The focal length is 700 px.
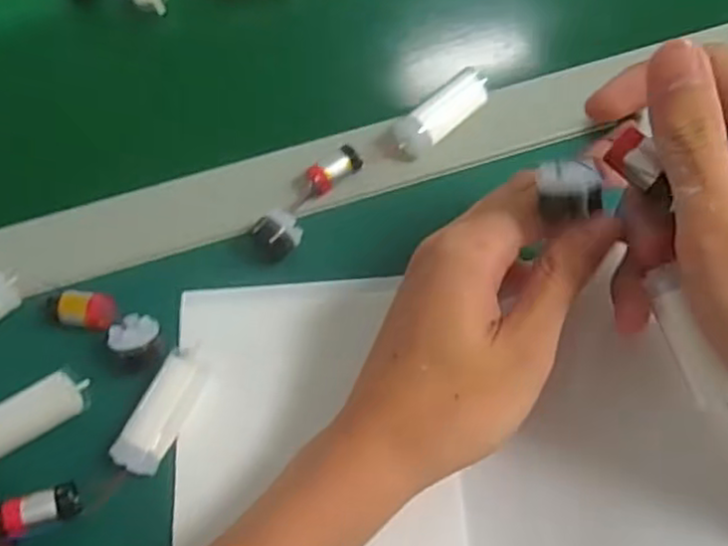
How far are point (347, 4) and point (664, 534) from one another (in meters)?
0.350

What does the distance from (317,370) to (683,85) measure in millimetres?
186

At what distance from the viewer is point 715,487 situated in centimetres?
25.4

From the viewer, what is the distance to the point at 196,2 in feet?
1.407

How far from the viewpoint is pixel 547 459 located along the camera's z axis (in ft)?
0.927

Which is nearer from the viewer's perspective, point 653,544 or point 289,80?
point 653,544

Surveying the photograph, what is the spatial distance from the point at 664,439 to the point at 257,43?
1.090ft

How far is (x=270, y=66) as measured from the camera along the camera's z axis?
45.5 cm

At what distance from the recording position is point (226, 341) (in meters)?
0.312

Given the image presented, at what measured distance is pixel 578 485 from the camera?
0.275 m

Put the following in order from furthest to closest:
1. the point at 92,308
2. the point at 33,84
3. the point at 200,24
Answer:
the point at 33,84, the point at 200,24, the point at 92,308

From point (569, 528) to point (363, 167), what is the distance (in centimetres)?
19.3

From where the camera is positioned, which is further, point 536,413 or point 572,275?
point 536,413

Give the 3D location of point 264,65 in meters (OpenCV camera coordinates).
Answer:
(-0.065, -0.134, 0.454)

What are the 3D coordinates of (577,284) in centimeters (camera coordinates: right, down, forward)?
(7.7, 0.4, 24.8)

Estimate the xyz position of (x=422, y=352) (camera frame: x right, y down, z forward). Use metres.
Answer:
(0.020, 0.027, 0.239)

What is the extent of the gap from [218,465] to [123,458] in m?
0.039

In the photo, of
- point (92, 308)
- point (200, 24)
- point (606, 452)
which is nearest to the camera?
point (606, 452)

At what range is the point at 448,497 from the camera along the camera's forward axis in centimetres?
28.5

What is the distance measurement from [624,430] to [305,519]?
0.133m

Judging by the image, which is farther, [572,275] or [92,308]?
[92,308]

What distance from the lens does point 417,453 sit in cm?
23.7

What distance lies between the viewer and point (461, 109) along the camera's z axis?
35.3 centimetres
